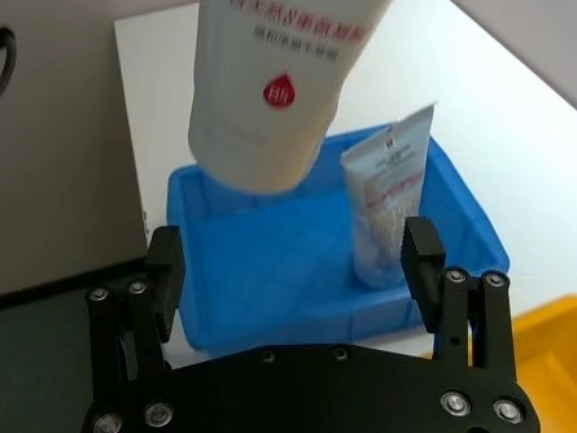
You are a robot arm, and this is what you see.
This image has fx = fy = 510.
For the spot at (127, 239) and the spot at (540, 340), how much farther from the camera is the first? Answer in cm.
85.7 centimetres.
How do the spot at (84, 171) and the spot at (459, 46) compare, which is closer to the camera?
The spot at (459, 46).
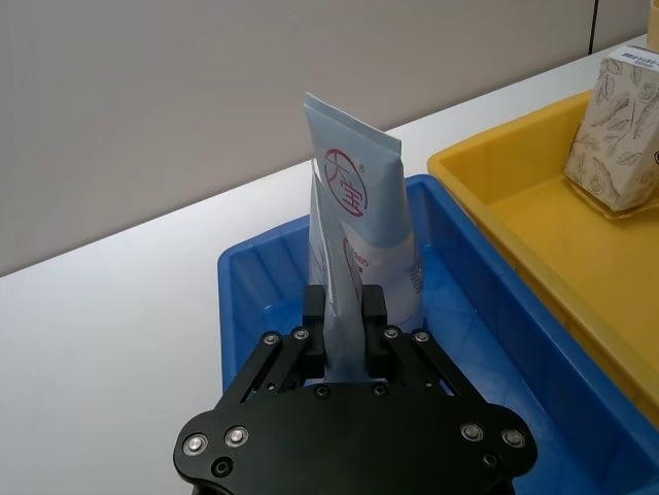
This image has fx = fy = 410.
For the spot at (621, 70) and the spot at (273, 434), how much farther from the camera is the first? Answer in cm.
18.5 centimetres.
How do the spot at (30, 375) and the spot at (649, 146) compare, which is closer to the camera?
The spot at (649, 146).
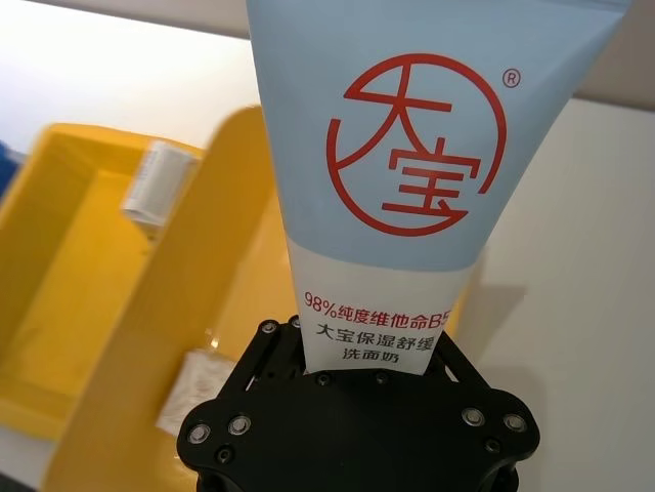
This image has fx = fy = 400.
For the spot at (274, 206) and the spot at (365, 414), how much farther from the camera is the first? Answer in cm.
27.6 centimetres.
How do the spot at (405, 267) and the spot at (561, 50) compare, which is closer to the camera?
The spot at (561, 50).
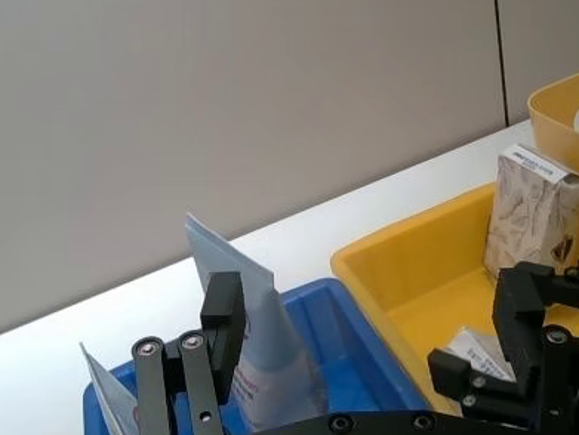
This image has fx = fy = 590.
For the spot at (465, 255) and the spot at (342, 389), how much farther from the camera is the first? Answer in cm.
6.3 centimetres.
How do the spot at (455, 315) and the spot at (51, 250) compare, which is closer to the camera?
The spot at (455, 315).
